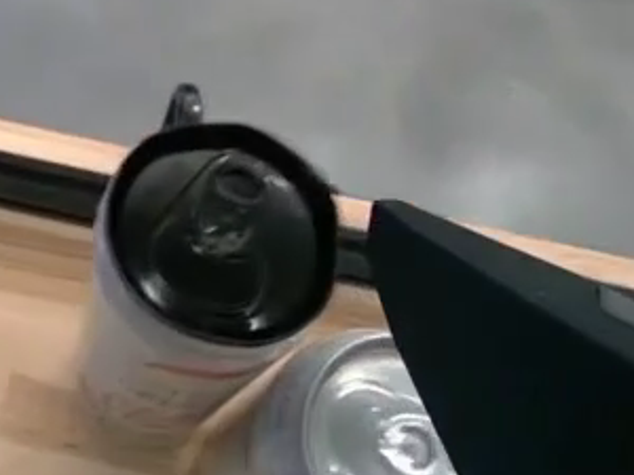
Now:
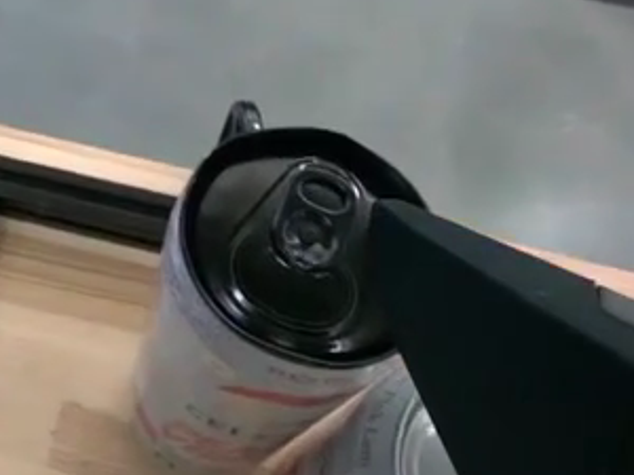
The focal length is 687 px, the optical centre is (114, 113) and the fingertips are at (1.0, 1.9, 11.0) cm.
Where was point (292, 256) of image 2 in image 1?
[208, 244]
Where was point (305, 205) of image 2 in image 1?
[222, 196]
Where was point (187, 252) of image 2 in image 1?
[111, 243]
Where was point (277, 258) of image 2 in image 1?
[194, 247]
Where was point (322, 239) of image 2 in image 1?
[237, 228]
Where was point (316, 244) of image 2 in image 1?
[230, 233]
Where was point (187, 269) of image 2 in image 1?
[111, 258]
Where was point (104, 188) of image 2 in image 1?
[50, 170]
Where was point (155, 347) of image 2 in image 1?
[92, 324]
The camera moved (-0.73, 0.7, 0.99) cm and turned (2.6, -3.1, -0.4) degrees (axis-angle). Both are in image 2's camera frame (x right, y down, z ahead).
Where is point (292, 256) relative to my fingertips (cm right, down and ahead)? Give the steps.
In image 1: (208, 244)
Lens distortion: small
Corrected for the turn = (208, 244) rotated by (-2.6, 3.1, 0.4) degrees = (246, 279)
Parallax in x = 246 - 292 = -46 px
Pixels from centre = 246 - 114 = 132 px
Depth = (focal length * move right - pixels from centre * move ahead) / parallax = (687 * (-0.73) - 132 * 0.99) / (-46) = (-501.51 - 130.68) / (-46) = -632.19 / (-46) = 13.7 cm
Right of the camera = (x - centre x) * depth / focal length = (292 - 114) * 13.7 / 687 = 3.5 cm
Down from the camera = (y - centre y) * depth / focal length = (256 - 113) * 13.7 / 687 = 2.9 cm
Offset = (right, down, depth) - fingertips = (3.5, 2.9, 13.7) - (1.0, 1.9, 11.0) = (2.5, 1.0, 2.7) cm
Would the fingertips close on that exact spot? no
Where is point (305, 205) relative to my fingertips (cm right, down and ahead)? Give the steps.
In image 1: (222, 196)
Lens distortion: small
Corrected for the turn = (222, 196) rotated by (-2.6, 3.1, 0.4) degrees = (261, 230)
Parallax in x = 261 - 305 = -44 px
Pixels from centre = 261 - 114 = 147 px
Depth = (focal length * move right - pixels from centre * move ahead) / parallax = (687 * (-0.73) - 147 * 0.99) / (-44) = (-501.51 - 145.53) / (-44) = -647.04 / (-44) = 14.7 cm
Right of the camera = (x - centre x) * depth / focal length = (305 - 114) * 14.7 / 687 = 4.1 cm
Down from the camera = (y - centre y) * depth / focal length = (205 - 113) * 14.7 / 687 = 2.0 cm
Offset = (right, down, depth) - fingertips = (4.1, 2.0, 14.7) - (1.0, 1.9, 11.0) = (3.1, 0.1, 3.7) cm
Would the fingertips close on that exact spot? no
